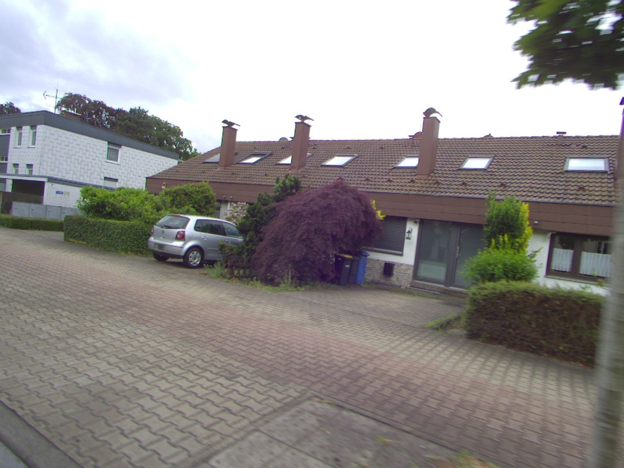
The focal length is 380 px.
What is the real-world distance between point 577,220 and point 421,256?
450cm

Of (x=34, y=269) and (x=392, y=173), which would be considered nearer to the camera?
(x=34, y=269)

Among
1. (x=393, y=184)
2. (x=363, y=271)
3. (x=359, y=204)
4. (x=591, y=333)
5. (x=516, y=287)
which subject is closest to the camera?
(x=591, y=333)

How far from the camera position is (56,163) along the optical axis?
2905 cm

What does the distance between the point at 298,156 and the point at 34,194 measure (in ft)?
61.4

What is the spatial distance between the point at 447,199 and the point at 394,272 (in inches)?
116

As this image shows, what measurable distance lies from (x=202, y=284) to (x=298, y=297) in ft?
7.19

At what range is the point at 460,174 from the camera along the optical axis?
45.1ft

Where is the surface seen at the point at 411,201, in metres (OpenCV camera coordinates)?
(3.30, -1.05, 12.64)

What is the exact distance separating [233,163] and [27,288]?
1448cm

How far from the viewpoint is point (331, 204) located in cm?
977

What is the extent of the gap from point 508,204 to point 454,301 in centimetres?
303

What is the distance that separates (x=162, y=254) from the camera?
424 inches

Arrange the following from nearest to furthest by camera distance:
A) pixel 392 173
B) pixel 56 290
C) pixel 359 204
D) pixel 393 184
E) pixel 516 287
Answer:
1. pixel 516 287
2. pixel 56 290
3. pixel 359 204
4. pixel 393 184
5. pixel 392 173

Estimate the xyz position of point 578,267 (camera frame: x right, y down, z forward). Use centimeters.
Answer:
(735, 89, 1030)

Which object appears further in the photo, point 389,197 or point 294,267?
point 389,197

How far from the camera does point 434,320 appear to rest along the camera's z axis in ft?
25.2

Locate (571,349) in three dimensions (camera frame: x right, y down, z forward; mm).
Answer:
(3881, 1658, 5551)

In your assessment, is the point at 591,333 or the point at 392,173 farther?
the point at 392,173

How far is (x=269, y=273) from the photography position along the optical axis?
32.5 ft

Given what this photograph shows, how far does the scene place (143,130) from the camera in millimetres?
61270

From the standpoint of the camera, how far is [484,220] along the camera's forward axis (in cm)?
1139

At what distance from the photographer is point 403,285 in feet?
42.5
